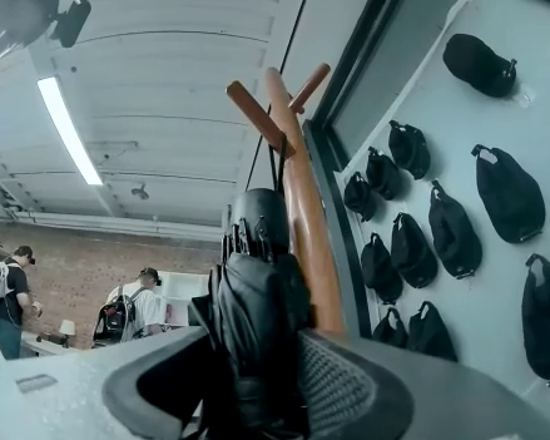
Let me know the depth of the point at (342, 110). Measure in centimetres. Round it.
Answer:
122 centimetres.
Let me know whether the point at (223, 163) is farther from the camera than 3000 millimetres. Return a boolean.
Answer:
False
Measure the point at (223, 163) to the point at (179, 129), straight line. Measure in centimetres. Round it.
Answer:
60 centimetres.
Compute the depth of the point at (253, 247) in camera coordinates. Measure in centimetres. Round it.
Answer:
11 centimetres.
